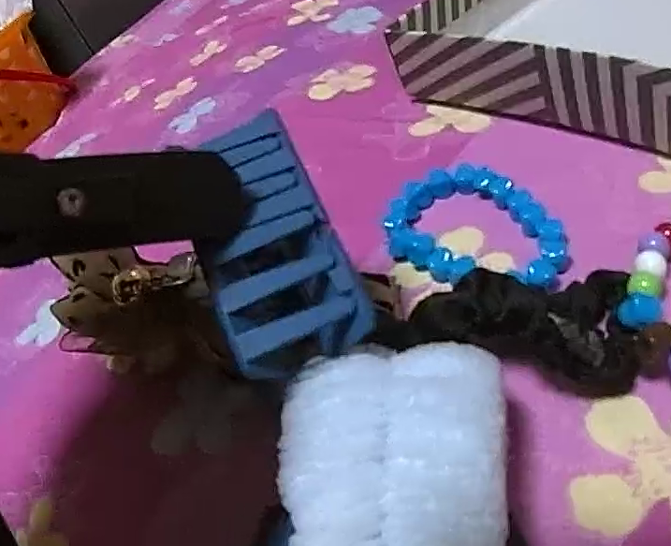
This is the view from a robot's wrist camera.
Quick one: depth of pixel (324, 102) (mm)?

300

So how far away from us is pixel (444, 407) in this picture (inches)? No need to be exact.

4

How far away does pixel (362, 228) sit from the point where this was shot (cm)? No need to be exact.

21

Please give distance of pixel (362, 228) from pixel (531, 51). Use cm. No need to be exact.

9

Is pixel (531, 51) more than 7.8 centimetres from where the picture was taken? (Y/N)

Y

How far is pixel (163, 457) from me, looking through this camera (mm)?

174

